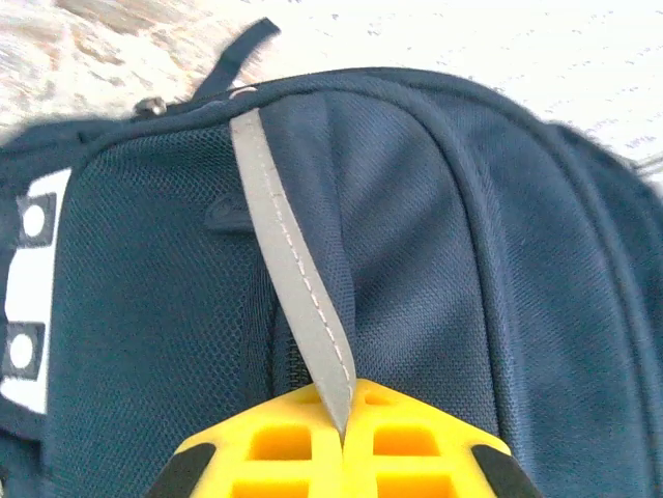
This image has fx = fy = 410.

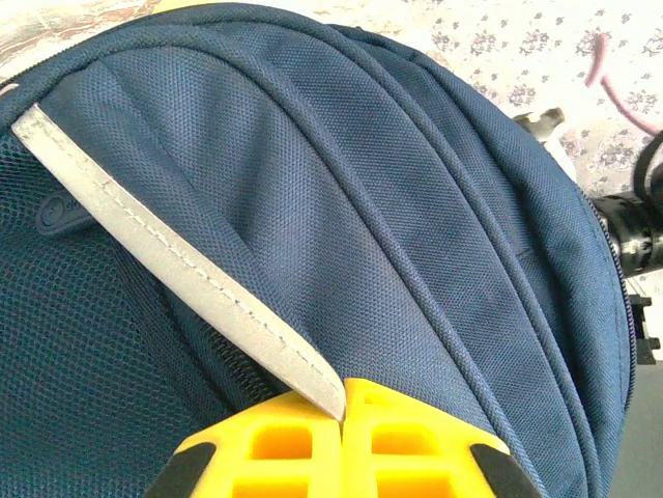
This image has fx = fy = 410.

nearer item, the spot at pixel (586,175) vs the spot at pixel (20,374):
spot at pixel (20,374)
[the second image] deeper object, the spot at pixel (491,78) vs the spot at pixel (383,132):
spot at pixel (491,78)
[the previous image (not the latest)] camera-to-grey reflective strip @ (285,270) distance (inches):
3.1
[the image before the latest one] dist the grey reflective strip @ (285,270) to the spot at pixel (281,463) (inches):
1.3
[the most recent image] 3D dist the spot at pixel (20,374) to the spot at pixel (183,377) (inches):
1.5
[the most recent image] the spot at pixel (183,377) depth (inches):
3.6
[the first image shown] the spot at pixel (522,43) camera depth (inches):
22.2
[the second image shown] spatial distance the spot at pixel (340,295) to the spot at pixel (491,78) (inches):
30.6
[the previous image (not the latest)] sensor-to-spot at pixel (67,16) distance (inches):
15.1
